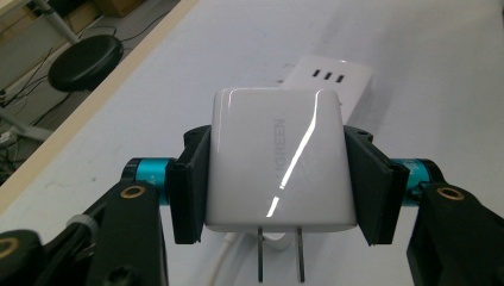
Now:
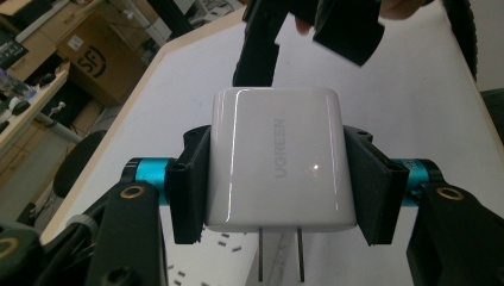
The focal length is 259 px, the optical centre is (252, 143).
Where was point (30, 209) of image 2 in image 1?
[0, 94]
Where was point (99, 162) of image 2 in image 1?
[147, 58]
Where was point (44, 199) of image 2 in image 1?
[18, 88]
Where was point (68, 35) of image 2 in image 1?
out of view
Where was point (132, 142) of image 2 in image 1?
[187, 49]
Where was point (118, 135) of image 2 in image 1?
[169, 39]
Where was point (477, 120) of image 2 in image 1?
out of view
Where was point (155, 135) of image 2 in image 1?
[213, 49]
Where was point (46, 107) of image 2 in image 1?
out of view
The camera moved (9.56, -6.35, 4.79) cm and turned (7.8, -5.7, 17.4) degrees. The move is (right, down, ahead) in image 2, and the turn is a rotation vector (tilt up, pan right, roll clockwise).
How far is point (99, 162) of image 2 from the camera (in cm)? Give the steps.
Match in image 1: (147, 58)
Lens distortion: small
Without the rotation = (147, 58) rotated by (-7.8, 5.7, -17.4) degrees = (164, 126)
Shift in x = 164 − 99 = 65 px
Pixels from centre = 164 − 252 = -88 px
Depth = (focal length × move right − pixels from centre × move ahead) / shift = (259 × 9.56 − (-88) × 4.79) / 65 = (2476.04 − (-421.52)) / 65 = 2897.56 / 65 = 44.6 cm
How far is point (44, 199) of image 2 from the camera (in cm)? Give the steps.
Match in image 1: (18, 88)
Lens distortion: small
Without the rotation = (18, 88) rotated by (-7.8, 5.7, -17.4) degrees = (61, 189)
Shift in x = 61 − 44 = 17 px
Pixels from centre = 61 − 252 = -191 px
Depth = (focal length × move right − pixels from centre × move ahead) / shift = (259 × 9.56 − (-191) × 4.79) / 17 = (2476.04 − (-914.89)) / 17 = 3390.93 / 17 = 199.5 cm
